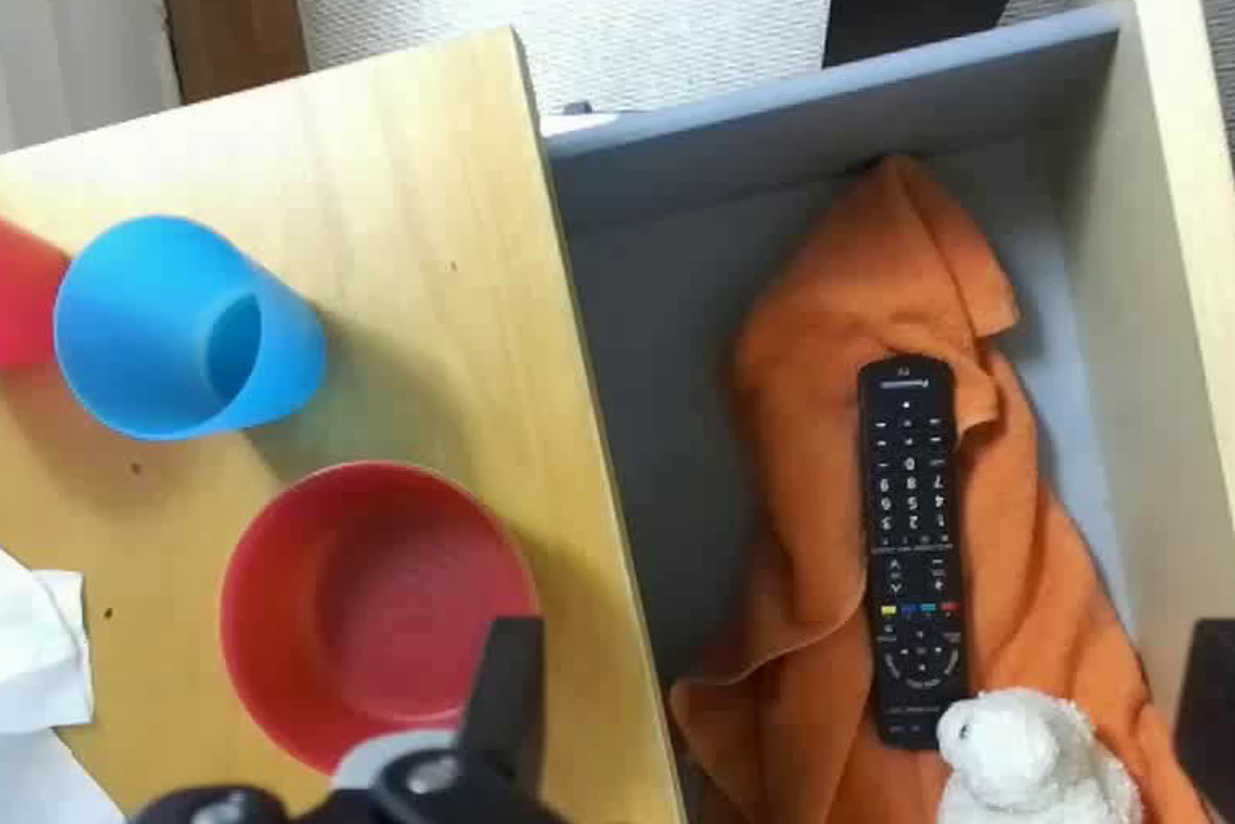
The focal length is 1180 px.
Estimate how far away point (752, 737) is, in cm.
67.1
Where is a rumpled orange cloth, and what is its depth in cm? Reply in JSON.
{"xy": [802, 515], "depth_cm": 64.6}
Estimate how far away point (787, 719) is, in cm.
65.0
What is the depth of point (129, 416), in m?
0.422
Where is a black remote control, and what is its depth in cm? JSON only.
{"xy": [913, 545], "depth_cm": 64.5}
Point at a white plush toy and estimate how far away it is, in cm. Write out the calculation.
Pixel: (1039, 811)
Edges: (938, 809), (1140, 805)
Size in the image = √((1140 - 938)² + (809 - 805)²) = 202 px
Physical size ≈ 9.9 cm
Depth = focal length · physical size / size in the image = 1180 · 9.9 / 202 = 57.8 cm
